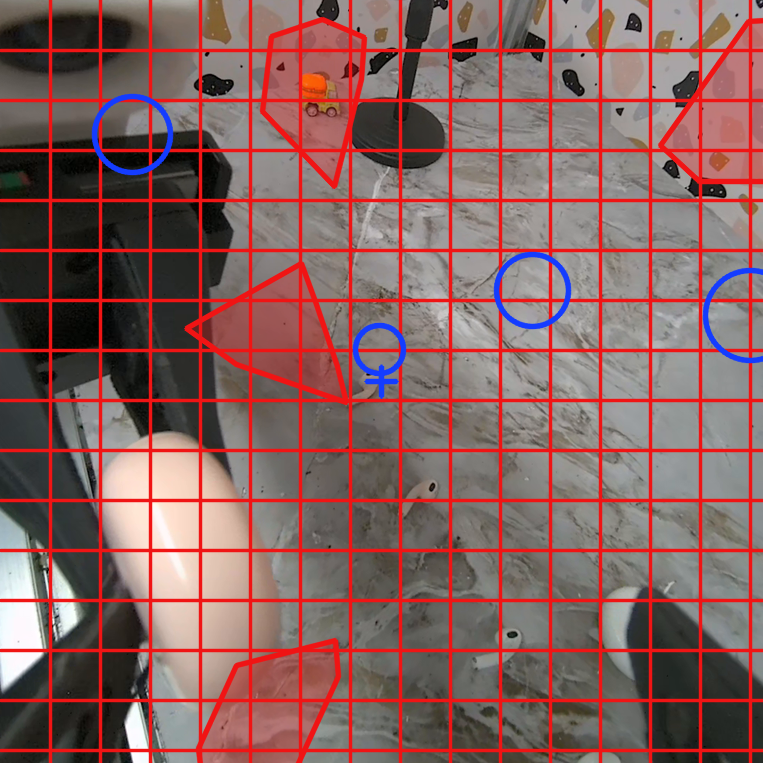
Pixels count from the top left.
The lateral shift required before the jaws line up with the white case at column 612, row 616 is 14cm to the right.
